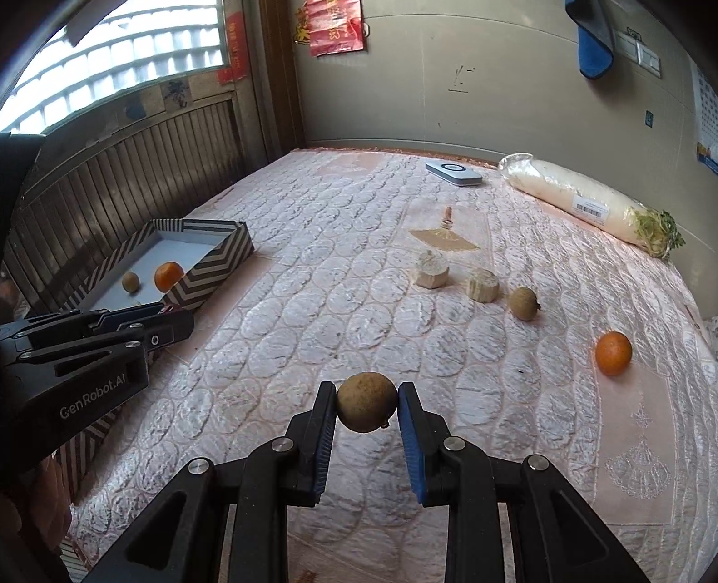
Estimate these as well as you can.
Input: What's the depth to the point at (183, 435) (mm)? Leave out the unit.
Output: 140
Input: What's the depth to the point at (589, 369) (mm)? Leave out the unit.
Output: 152
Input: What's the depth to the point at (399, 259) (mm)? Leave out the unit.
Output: 258
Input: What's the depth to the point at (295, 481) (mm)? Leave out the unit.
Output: 61
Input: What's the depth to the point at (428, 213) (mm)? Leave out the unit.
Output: 328
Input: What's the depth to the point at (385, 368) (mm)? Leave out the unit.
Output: 173
